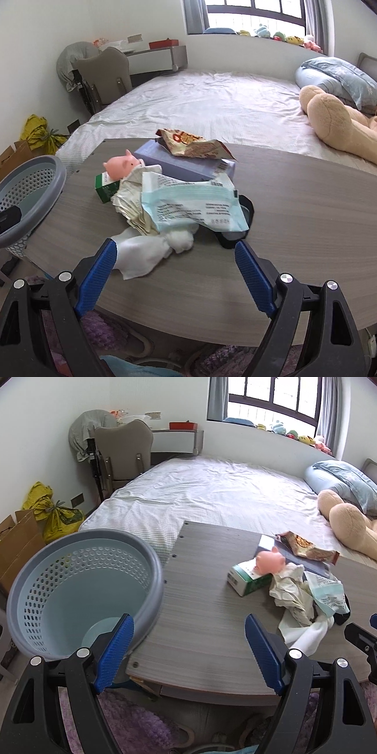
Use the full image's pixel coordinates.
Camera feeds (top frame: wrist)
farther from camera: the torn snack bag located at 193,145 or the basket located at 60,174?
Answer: The basket, it's more distant.
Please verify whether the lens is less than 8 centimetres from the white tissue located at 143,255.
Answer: No
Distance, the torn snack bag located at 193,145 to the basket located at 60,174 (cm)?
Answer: Estimated: 26.0 centimetres.
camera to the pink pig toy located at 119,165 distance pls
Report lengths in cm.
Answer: I'd estimate 21.5 centimetres.
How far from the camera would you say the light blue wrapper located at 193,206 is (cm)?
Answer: The depth is 16.6 centimetres.
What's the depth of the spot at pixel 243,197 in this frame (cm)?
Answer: That's 20.8 centimetres.
